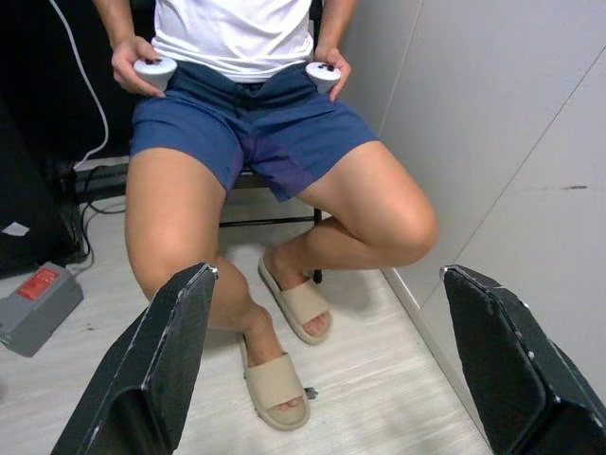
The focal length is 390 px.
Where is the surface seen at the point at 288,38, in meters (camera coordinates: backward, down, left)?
(-0.698, -0.336, 0.036)

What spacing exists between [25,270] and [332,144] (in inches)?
32.28

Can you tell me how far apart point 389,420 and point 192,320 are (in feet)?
2.855

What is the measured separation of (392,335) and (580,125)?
63.6 cm

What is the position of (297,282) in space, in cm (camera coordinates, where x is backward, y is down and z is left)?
(-92.2, 13.7, 2.5)

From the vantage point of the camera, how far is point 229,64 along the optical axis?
670mm

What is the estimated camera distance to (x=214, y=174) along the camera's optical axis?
0.613 metres

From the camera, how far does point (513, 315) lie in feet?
0.266

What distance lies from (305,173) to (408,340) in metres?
0.547

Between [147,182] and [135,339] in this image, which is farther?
[147,182]

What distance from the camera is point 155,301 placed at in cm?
8.7

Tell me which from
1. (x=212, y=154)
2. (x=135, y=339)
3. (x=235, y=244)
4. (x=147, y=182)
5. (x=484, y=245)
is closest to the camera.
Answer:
(x=135, y=339)

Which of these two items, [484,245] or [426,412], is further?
[426,412]

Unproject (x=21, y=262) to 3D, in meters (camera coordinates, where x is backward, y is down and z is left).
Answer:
(-0.892, 0.086, 0.666)

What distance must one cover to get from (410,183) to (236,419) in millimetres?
581

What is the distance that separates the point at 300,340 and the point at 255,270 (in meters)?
0.235

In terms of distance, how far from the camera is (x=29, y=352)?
0.816 metres

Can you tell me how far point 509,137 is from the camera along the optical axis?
0.636 m

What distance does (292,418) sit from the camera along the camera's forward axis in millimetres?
755

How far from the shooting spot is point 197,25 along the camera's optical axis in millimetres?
647

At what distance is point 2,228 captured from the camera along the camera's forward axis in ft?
2.665

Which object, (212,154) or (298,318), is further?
(298,318)

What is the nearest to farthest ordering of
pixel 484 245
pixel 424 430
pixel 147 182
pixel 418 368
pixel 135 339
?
pixel 135 339 → pixel 147 182 → pixel 484 245 → pixel 424 430 → pixel 418 368
